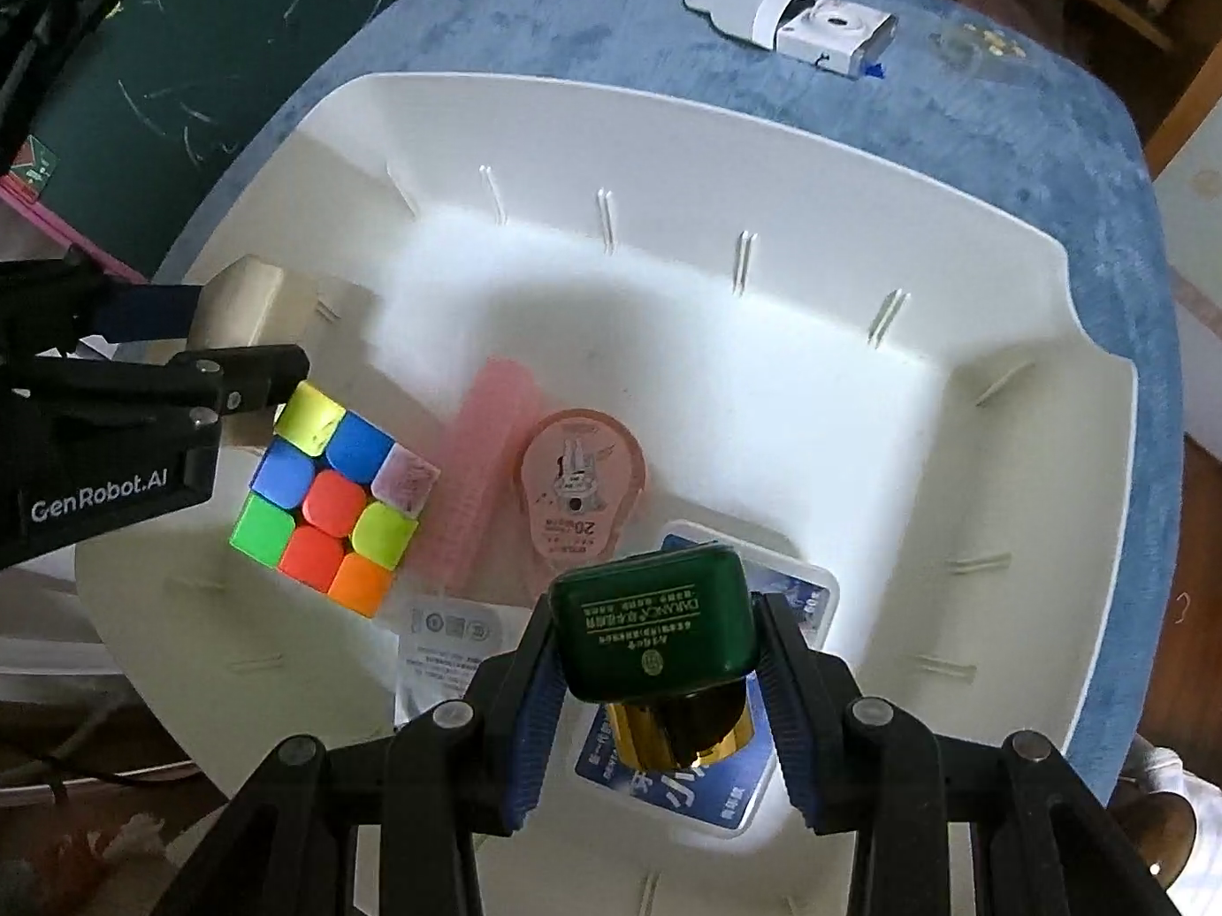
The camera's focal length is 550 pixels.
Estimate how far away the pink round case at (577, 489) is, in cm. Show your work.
Real size ~ 4.2 cm
Edge pixels: (520, 503), (643, 473)
Size in the image = sqrt((643 - 520)**2 + (503 - 473)**2) = 127 px
Depth = focal length * real size / size in the image = 550 * 4.2 / 127 = 18.2 cm
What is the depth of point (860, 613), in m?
0.178
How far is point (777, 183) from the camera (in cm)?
15.1
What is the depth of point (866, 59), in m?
0.240
